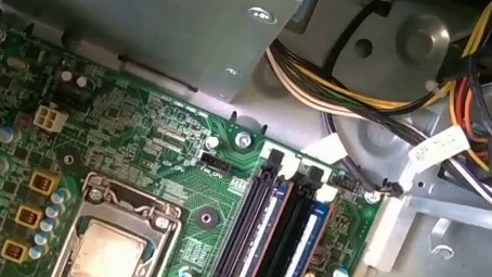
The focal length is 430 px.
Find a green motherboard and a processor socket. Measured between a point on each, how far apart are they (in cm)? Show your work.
Green motherboard: at (13, 129), depth ≈ 21.0 cm
Processor socket: at (121, 238), depth ≈ 21.2 cm
Offset across the image ≈ 7.5 cm
Depth offset = 21.2 − 21.0 = 0.2 cm
Total distance = √(offset across the image² + depth offset²) = √(7.5² + 0.2²) = 7.5 cm
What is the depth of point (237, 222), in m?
0.212
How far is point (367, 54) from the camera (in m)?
0.225
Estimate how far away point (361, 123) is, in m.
0.229
